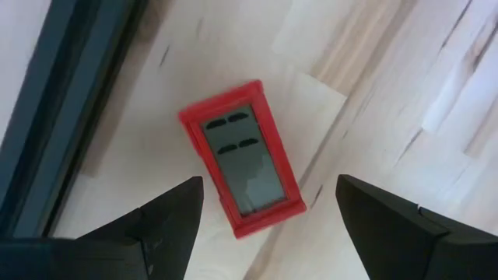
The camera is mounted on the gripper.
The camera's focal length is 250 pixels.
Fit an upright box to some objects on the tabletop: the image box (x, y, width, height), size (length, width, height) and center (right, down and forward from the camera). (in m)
- red rectangular device: [179, 80, 127, 158], [0.058, 0.033, 0.016], [-0.002, 0.008, 0.109] m

